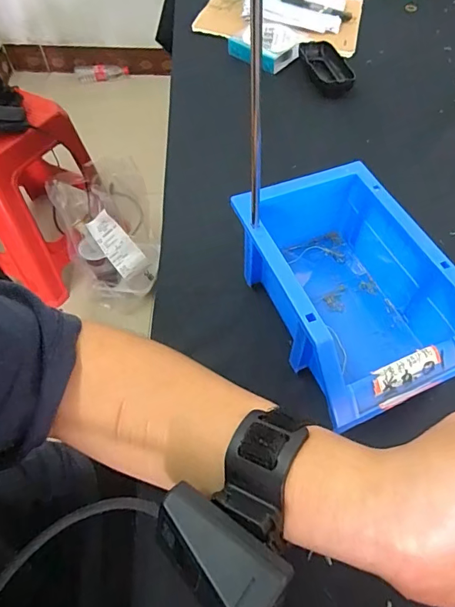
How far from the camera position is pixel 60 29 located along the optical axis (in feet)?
5.541

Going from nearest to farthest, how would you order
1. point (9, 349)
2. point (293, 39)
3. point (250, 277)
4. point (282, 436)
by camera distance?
point (282, 436) < point (9, 349) < point (250, 277) < point (293, 39)

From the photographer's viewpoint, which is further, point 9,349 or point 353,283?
point 353,283

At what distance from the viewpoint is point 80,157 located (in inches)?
43.17

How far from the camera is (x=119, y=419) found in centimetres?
27.4

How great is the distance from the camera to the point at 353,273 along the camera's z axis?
1.277ft

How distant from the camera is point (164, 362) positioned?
287 mm

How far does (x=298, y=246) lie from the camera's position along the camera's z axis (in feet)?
1.337

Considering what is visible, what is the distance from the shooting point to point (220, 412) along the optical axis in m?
0.255

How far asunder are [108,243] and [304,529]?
1.002 metres

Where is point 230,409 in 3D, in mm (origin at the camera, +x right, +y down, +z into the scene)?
(4, 58, 256)

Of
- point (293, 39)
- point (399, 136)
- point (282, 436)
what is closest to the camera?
point (282, 436)

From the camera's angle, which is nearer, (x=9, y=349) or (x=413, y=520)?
(x=413, y=520)

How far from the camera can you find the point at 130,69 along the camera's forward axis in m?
1.796

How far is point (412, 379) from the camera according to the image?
0.300 metres

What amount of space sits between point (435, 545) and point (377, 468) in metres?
0.036

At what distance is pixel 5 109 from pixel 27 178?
16.49 inches

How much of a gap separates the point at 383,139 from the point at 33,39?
1764mm

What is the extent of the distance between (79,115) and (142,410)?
6.440 feet

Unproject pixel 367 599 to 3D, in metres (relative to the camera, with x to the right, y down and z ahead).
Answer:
(0.086, 0.174, 0.271)

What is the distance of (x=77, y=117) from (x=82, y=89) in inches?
4.93

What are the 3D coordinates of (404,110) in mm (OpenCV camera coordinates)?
(241, -264, 540)

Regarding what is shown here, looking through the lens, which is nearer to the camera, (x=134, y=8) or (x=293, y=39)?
(x=293, y=39)
